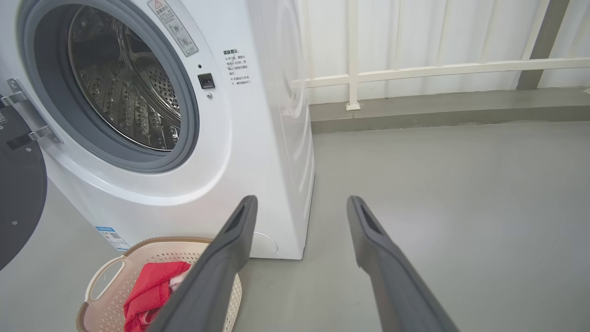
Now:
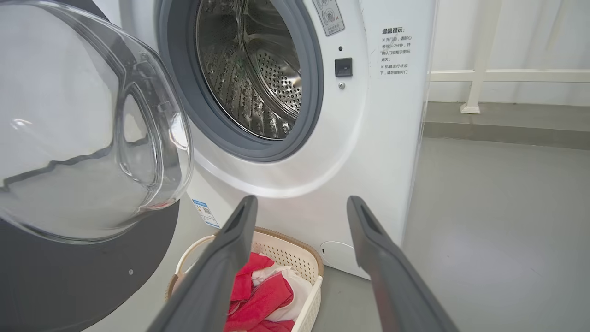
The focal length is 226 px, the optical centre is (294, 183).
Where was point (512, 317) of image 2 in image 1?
hidden
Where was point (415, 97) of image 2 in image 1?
[262, 101]
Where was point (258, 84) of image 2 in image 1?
[154, 99]
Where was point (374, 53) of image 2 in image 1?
[223, 69]
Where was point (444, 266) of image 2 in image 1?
[341, 233]
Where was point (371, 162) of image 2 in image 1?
[248, 155]
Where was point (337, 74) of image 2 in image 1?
[203, 87]
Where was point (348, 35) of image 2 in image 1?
[202, 55]
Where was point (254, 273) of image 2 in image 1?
[172, 279]
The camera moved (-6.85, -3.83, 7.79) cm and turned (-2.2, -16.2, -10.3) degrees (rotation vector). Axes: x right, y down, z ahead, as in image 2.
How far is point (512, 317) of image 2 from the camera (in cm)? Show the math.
In image 1: hidden, so can't triangulate
Depth ≈ 43.1 cm
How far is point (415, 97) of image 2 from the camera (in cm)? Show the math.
In image 1: (262, 101)
Lens distortion: small
Corrected for the turn = (262, 101) rotated by (2.2, 16.2, 10.3) degrees = (342, 92)
Disparity in x = 342 − 415 = -73 px
Pixels from centre = 342 − 294 = 48 px
Depth = (focal length × move right − pixels from centre × move ahead) / disparity = (226 × (-6.85) − 48 × 7.79) / (-73) = (-1548.1 − 373.92) / (-73) = -1922.02 / (-73) = 26.3 cm
